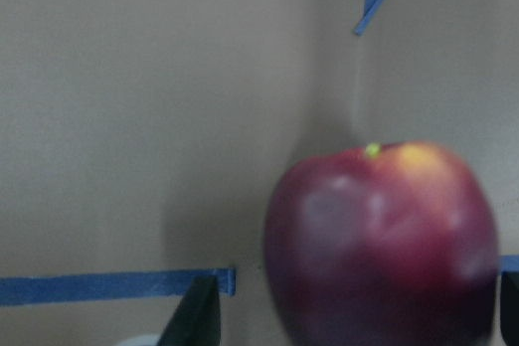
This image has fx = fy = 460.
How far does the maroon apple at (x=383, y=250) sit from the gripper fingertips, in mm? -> 17
